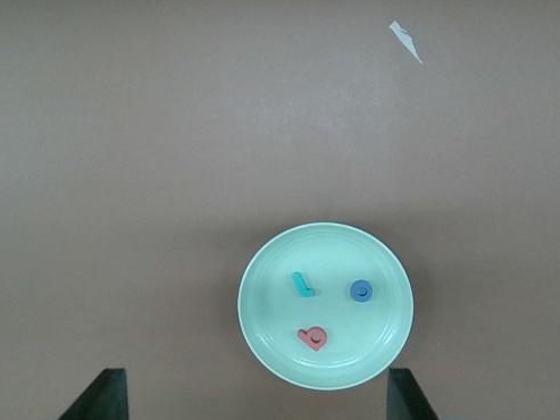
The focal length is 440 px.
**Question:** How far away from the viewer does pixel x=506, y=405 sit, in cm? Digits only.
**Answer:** 51.5

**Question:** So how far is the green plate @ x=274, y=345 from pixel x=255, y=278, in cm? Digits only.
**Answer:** 8.6

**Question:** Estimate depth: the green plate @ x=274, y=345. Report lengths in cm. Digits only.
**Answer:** 52.2

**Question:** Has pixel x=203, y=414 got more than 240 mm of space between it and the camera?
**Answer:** Yes

